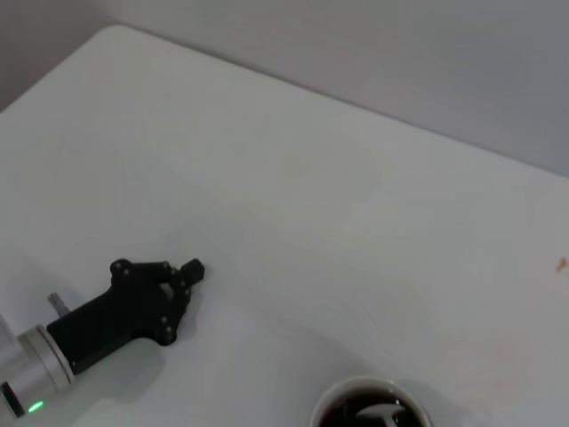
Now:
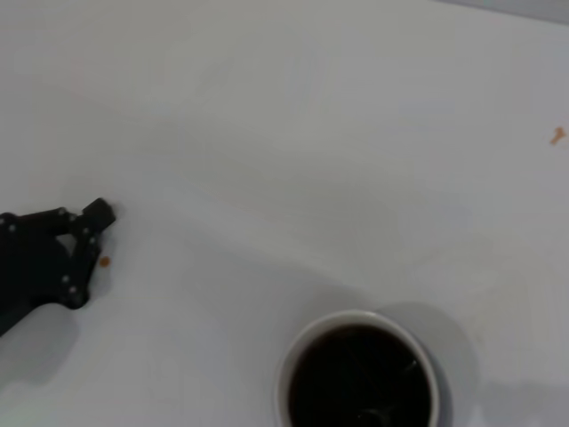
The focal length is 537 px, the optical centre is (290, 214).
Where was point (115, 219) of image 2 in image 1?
[202, 278]
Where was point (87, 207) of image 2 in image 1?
[185, 265]
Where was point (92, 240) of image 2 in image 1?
[186, 292]
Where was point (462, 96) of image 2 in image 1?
[491, 221]
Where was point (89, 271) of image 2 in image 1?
[180, 316]
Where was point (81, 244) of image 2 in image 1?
[177, 293]
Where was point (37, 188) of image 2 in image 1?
[140, 243]
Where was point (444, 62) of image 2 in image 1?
[479, 193]
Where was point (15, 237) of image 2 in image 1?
[127, 279]
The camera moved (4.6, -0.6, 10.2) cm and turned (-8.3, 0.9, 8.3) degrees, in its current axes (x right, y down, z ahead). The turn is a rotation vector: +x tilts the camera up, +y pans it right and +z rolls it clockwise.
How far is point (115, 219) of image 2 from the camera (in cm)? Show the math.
In image 1: (202, 278)
Lens distortion: small
With the camera's turn undone = (202, 278) rotated by (8.3, -0.9, -8.3) degrees = (199, 213)
Parallax in x = 199 - 115 = 84 px
Pixels from centre = 199 - 290 = -91 px
Depth = (focal length · move right - pixels from centre · move ahead) / parallax = (537 · 4.6 - (-91) · 10.2) / 84 = (2470.2 - (-928.2)) / 84 = 3398.4 / 84 = 40.5 cm
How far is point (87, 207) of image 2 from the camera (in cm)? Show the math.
In image 1: (185, 265)
Lens distortion: small
With the camera's turn undone = (185, 265) rotated by (8.3, -0.9, -8.3) degrees = (180, 203)
Parallax in x = 180 - 87 = 93 px
Pixels from centre = 180 - 290 = -110 px
Depth = (focal length · move right - pixels from centre · move ahead) / parallax = (537 · 4.6 - (-110) · 10.2) / 93 = (2470.2 - (-1122)) / 93 = 3592.2 / 93 = 38.6 cm
